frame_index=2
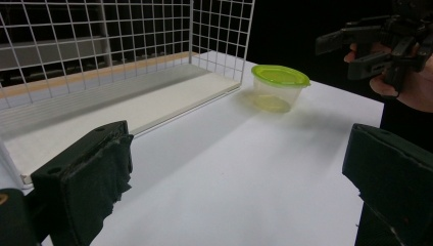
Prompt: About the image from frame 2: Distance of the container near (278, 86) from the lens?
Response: Roughly 0.38 m.

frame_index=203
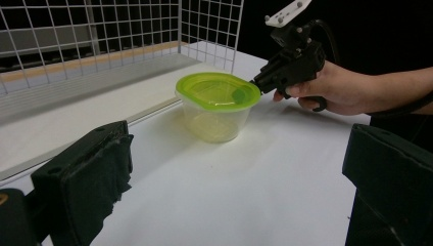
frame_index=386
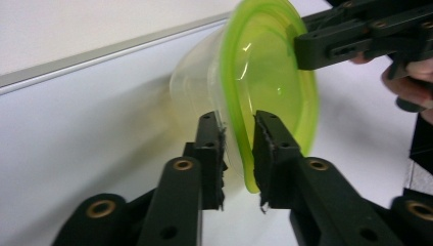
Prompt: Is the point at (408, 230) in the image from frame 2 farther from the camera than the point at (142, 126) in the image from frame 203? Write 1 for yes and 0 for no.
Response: 0

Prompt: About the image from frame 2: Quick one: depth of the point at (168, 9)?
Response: Roughly 0.55 m.

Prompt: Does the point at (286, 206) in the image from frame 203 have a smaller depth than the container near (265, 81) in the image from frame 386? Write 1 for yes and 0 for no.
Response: 0

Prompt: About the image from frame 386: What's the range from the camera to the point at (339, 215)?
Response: Roughly 0.05 m.

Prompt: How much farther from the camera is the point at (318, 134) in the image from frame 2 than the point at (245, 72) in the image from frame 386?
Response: 0.23 m.

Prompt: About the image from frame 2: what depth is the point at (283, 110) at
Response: Roughly 0.42 m.

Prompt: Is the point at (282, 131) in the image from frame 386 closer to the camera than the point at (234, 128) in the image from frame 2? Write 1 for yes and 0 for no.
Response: 1

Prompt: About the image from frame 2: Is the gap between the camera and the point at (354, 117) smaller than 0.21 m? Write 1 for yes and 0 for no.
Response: 0

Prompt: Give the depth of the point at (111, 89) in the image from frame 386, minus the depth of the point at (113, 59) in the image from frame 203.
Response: -0.33 m.

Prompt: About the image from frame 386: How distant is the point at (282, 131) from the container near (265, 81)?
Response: Roughly 0.06 m.

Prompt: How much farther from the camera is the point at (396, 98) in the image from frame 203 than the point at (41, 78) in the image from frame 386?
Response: 0.17 m.

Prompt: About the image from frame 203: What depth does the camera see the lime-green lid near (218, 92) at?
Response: Roughly 0.32 m.

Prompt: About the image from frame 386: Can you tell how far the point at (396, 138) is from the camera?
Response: Roughly 0.29 m.

